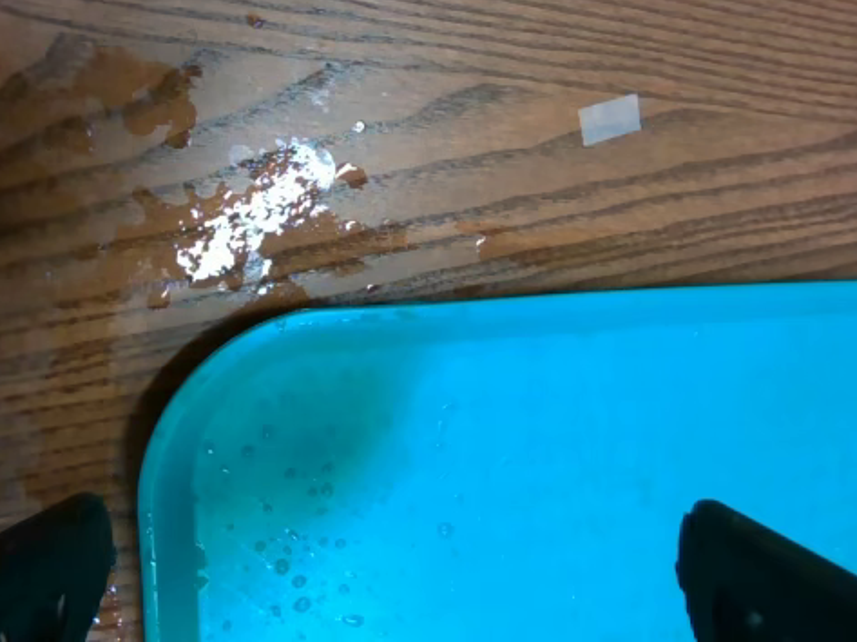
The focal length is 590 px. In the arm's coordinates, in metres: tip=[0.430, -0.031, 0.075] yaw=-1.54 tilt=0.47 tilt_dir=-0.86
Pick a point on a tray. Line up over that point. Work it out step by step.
Tray: pixel (432, 466)
Spot straight below the gripper: (286, 389)
Gap right in the picture ~ 0.048 m
Gap up in the picture ~ -0.031 m
Picture right, in the arm's axes = (cos(yaw), sin(yaw)) = (cos(-1.54), sin(-1.54)) = (0.031, -1.000)
Picture up, in the arm's axes = (-sin(yaw), cos(yaw)) = (1.000, 0.031)
Move = gap right * picture right + gap up * picture up = 0.048 * (0.031, -1.000) + (-0.031) * (1.000, 0.031) = (-0.030, -0.049) m
New position = tip + move = (0.430, -0.031) + (-0.030, -0.049) = (0.400, -0.080) m
Length of the move = sqrt((-0.030)**2 + (-0.049)**2) = 0.057 m
Lined up to begin with (within 0.02 m)? 0.057 >= 0.02, so no
